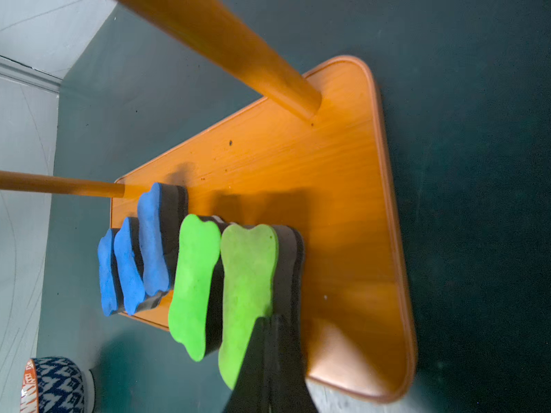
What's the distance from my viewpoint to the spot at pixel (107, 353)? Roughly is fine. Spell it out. twenty-six centimetres
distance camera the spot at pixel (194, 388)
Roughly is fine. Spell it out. seventeen centimetres
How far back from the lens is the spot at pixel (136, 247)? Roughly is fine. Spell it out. eighteen centimetres
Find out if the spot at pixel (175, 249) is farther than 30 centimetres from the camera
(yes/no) no
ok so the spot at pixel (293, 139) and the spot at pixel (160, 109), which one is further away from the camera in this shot the spot at pixel (160, 109)
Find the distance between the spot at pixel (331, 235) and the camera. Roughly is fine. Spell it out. eleven centimetres
